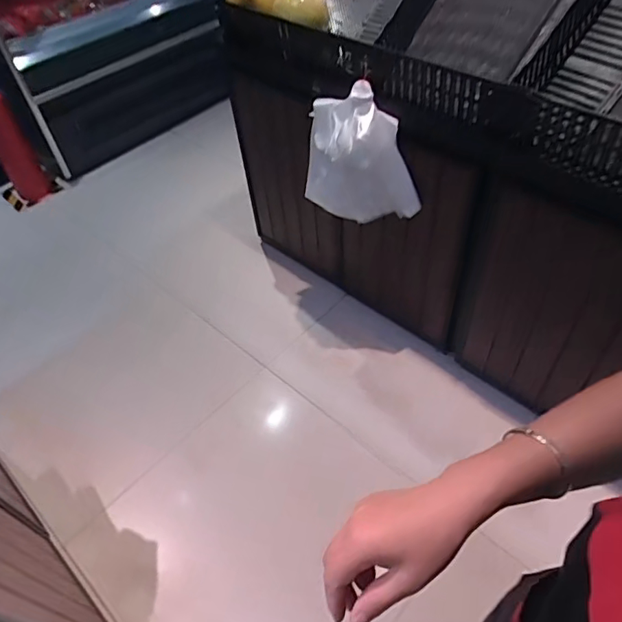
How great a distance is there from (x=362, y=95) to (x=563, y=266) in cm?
60.6

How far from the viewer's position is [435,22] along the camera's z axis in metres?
1.241

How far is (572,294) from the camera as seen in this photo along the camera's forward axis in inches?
44.88

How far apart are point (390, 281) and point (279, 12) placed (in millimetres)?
823

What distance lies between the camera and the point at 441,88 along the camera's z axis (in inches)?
43.07

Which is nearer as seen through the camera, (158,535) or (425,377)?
(158,535)

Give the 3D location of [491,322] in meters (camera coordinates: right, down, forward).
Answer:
(0.514, 0.032, 1.440)

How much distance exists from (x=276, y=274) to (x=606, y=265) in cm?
118.2

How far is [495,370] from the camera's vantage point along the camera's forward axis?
1548mm

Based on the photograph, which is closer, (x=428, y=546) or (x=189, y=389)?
(x=428, y=546)

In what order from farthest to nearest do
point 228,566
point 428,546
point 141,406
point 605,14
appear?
1. point 141,406
2. point 228,566
3. point 605,14
4. point 428,546

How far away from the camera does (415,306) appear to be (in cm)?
166.1

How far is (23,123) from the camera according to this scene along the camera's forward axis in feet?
7.748

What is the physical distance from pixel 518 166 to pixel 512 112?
0.353ft

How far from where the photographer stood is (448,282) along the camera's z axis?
1558 mm

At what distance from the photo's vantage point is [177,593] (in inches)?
50.98

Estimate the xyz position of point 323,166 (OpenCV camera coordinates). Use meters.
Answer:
(0.034, -0.381, 1.333)

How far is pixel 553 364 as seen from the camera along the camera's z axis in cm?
133.0

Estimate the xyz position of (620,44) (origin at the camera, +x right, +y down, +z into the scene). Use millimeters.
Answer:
(629, -542, 1027)

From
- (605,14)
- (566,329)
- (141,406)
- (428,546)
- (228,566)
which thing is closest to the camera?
(428,546)

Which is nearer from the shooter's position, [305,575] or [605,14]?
[605,14]

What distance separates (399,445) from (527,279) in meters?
0.615

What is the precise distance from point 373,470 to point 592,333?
2.317ft
